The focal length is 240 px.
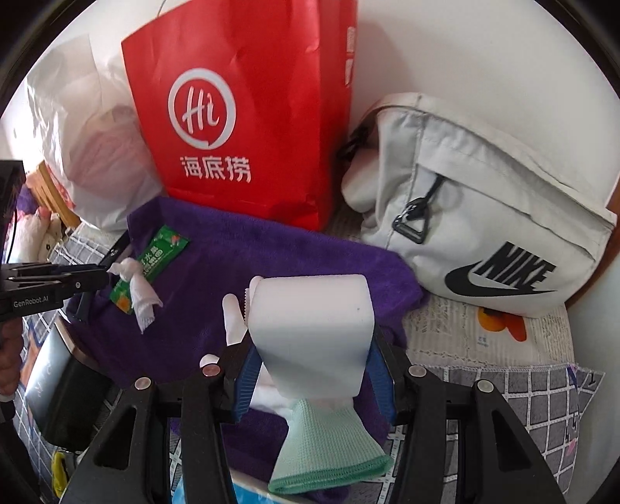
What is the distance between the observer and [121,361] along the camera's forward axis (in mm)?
166

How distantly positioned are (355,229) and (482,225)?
15.6 centimetres

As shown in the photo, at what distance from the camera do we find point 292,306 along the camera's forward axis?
0.095 meters

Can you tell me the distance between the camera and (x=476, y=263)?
17.7cm

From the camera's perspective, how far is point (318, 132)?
16.9cm

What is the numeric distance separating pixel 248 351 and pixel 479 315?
0.810 feet

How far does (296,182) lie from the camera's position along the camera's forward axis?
20.8 centimetres

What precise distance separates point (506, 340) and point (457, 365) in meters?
0.082

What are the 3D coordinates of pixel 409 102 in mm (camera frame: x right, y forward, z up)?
(73, 143, 125)

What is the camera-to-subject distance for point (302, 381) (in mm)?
120

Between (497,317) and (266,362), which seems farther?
(497,317)

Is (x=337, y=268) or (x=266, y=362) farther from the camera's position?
(x=337, y=268)

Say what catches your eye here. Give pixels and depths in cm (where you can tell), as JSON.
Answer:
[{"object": "grey Nike bag", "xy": [484, 217], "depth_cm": 15.6}, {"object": "mint-green cuff", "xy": [329, 454]}, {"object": "white sponge block", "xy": [310, 330], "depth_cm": 9.1}]

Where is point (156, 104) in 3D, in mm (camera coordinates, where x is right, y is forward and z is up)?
(-166, 167, 167)

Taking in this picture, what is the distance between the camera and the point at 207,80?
0.465ft

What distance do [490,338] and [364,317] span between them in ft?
0.689

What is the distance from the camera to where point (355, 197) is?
224mm

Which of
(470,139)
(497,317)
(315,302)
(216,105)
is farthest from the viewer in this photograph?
(497,317)
